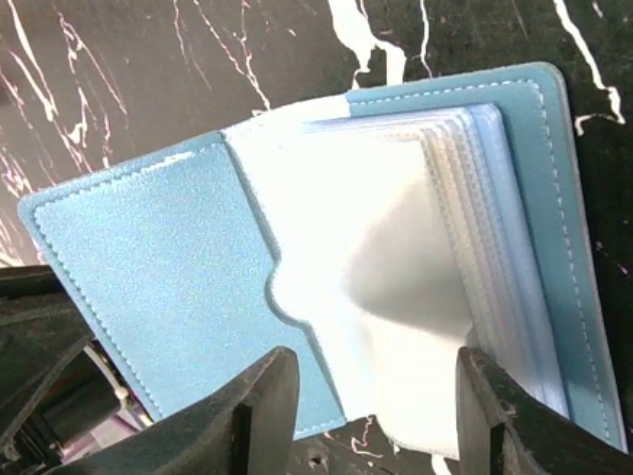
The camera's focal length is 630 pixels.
Project the fingertip-to-open blue card holder at pixel (167, 280) vector onto the approach axis: how long is it?
(A) 0.7 inches (B) 1.3 inches (C) 0.2 inches (D) 0.4 inches
(B)
Give the horizontal offset in the image from the fingertips to the open blue card holder at pixel (167, 280).
(A) 2.3 inches to the right (B) 2.3 inches to the left
(B)
